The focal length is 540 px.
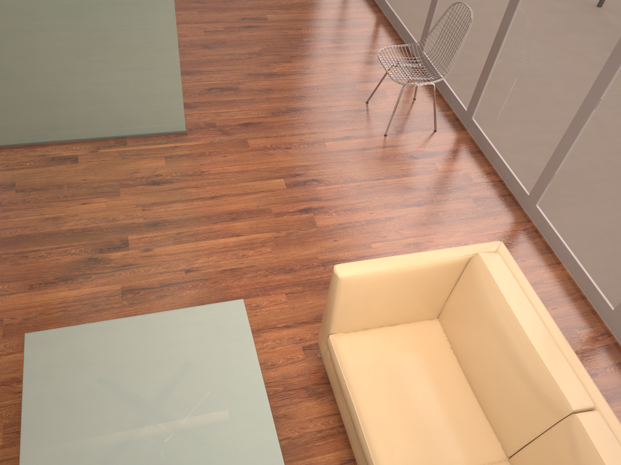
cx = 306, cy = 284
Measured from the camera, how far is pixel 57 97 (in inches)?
140

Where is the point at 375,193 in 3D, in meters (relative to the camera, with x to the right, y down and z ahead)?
(0.50, -0.66, 3.86)

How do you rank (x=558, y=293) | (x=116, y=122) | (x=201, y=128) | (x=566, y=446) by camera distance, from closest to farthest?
(x=566, y=446), (x=558, y=293), (x=116, y=122), (x=201, y=128)

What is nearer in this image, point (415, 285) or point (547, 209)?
point (415, 285)

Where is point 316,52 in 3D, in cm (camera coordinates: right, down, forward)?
(10, -215, 496)

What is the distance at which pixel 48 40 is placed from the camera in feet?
10.7

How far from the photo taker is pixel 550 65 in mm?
3447

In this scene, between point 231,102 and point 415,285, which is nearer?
point 415,285

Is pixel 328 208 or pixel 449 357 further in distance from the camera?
pixel 328 208

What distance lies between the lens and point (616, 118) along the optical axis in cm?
302

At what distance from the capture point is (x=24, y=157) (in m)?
3.71

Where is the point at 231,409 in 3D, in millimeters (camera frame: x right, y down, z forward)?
(-302, 502, 2142)

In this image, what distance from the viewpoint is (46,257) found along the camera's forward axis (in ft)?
10.5

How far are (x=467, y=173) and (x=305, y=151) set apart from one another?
1.25 m

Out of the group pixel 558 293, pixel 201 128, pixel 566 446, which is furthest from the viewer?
pixel 201 128

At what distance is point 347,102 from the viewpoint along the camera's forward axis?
4526mm

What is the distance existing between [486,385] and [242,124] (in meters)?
2.81

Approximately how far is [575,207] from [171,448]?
286 cm

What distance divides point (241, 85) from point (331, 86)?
78cm

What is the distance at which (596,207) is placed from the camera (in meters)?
3.26

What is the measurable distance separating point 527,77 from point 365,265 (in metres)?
2.24

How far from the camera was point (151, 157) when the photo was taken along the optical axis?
12.6ft

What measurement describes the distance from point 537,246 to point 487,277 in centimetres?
156
